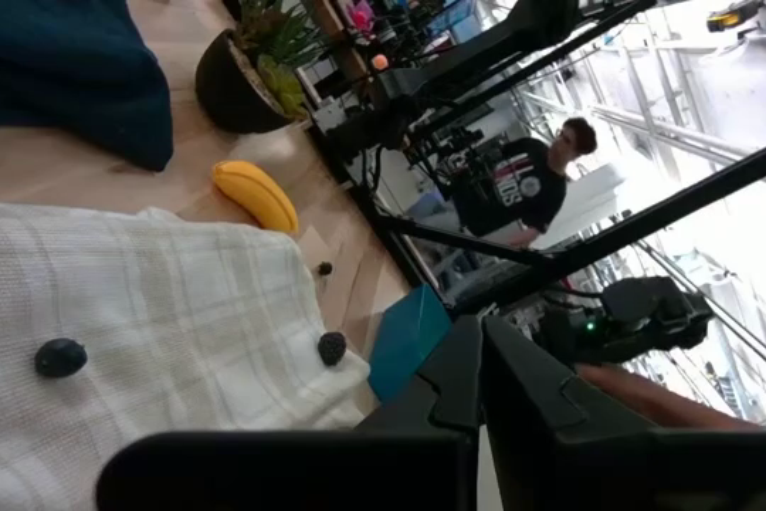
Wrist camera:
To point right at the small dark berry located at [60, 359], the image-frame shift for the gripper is down.
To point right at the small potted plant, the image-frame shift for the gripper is up.
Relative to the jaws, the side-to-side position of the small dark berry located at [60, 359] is 15.5 cm left.
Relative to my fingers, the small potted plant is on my left.
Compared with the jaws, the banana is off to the left.
